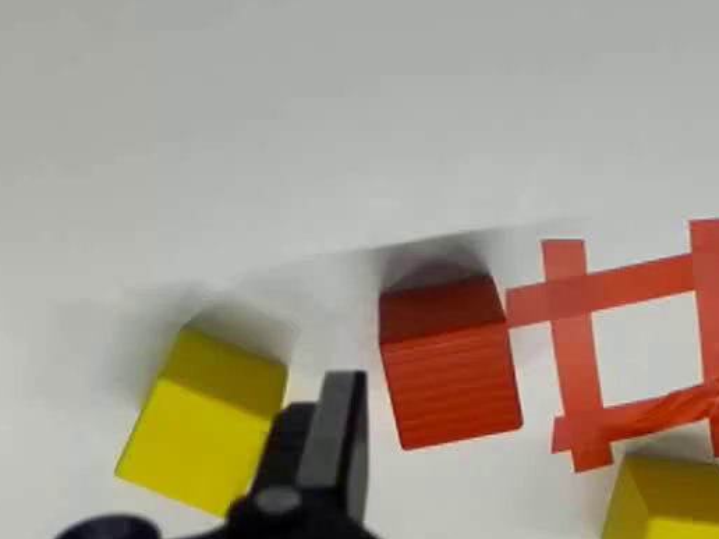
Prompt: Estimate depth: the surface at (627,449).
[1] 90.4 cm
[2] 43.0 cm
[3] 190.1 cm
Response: 2

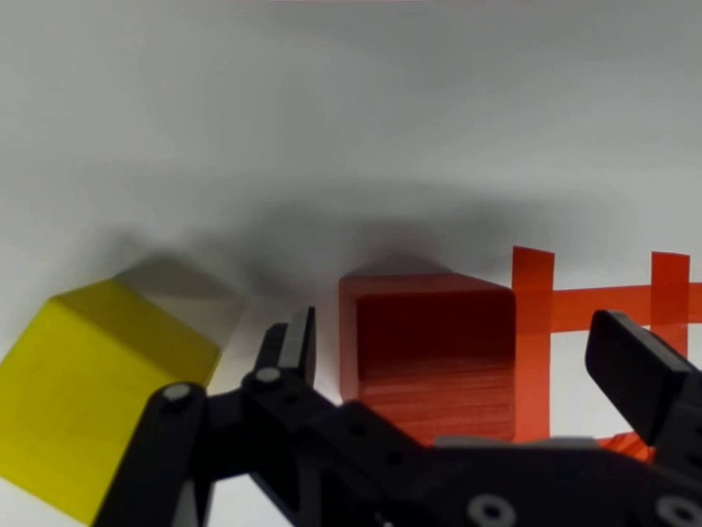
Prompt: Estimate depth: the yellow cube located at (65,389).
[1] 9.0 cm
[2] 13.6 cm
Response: 2

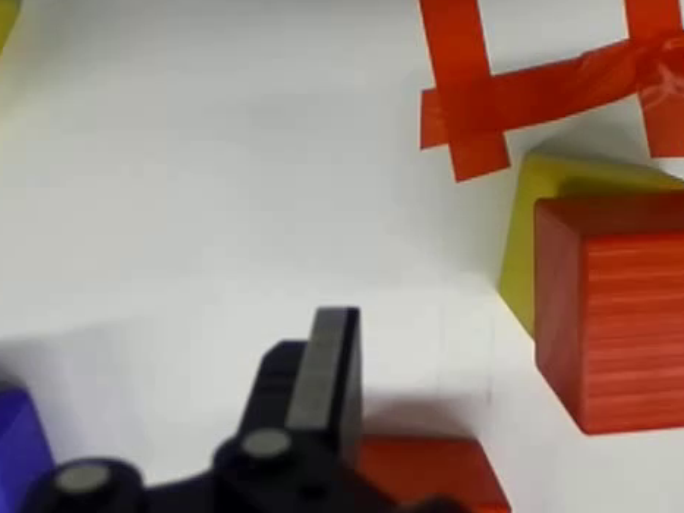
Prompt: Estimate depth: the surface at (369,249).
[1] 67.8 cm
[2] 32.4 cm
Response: 2

